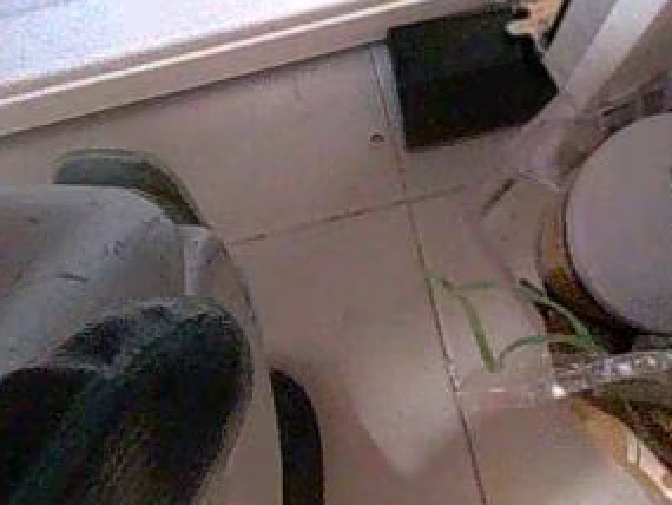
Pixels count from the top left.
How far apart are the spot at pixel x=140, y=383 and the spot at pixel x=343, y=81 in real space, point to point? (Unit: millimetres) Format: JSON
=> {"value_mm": 492}
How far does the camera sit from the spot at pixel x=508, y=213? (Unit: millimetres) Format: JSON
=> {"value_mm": 556}
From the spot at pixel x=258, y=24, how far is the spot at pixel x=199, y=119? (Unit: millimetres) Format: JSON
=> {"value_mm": 115}
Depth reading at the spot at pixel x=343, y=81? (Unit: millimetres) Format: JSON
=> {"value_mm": 558}
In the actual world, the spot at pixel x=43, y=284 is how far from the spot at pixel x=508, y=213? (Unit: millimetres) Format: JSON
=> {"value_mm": 423}
